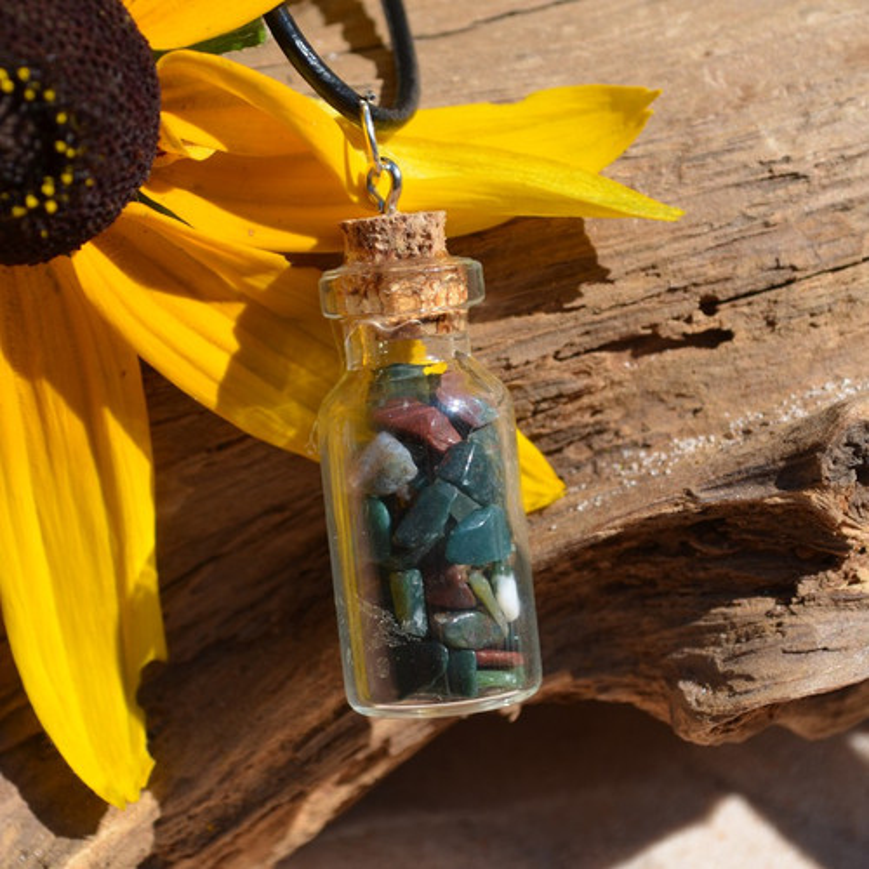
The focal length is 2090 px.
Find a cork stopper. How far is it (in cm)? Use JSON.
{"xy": [402, 270], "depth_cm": 16.2}
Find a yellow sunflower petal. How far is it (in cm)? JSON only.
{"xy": [428, 152], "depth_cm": 17.0}
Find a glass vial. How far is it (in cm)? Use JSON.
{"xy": [423, 484], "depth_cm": 16.1}
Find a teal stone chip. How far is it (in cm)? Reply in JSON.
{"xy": [426, 518], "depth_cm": 16.0}
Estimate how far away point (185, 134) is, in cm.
16.3
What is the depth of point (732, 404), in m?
0.18
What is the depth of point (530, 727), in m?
0.22
